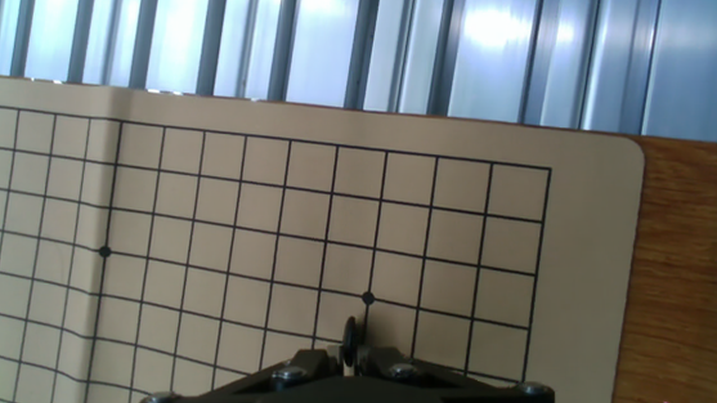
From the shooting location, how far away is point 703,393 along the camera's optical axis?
23.2 cm

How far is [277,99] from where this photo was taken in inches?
11.30

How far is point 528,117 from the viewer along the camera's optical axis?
0.255 m

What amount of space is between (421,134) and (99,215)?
0.572 feet

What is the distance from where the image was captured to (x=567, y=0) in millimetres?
252

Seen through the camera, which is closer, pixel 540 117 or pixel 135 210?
pixel 540 117

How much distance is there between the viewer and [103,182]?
307 mm

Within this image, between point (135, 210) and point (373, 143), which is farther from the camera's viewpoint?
point (135, 210)

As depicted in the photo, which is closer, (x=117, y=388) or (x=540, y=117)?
(x=540, y=117)

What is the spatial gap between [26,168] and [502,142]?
0.255m

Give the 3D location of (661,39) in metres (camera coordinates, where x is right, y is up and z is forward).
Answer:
(0.125, 0.067, 0.241)

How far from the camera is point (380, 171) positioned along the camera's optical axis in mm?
266

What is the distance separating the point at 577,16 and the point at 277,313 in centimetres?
19.0

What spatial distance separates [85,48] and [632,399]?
0.318 m

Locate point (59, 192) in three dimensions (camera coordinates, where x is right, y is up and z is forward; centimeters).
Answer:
(-16.1, 0.5, 31.5)

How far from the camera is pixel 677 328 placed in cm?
23.5

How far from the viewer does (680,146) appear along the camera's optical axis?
236 millimetres

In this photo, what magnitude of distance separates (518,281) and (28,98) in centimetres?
27.6

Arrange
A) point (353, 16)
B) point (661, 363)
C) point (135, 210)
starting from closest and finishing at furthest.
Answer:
1. point (661, 363)
2. point (353, 16)
3. point (135, 210)

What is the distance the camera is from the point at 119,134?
305 millimetres

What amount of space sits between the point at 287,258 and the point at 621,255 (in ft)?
0.480

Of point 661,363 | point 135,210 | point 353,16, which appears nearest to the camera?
point 661,363

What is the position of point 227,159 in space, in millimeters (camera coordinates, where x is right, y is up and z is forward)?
(-65, 21, 288)
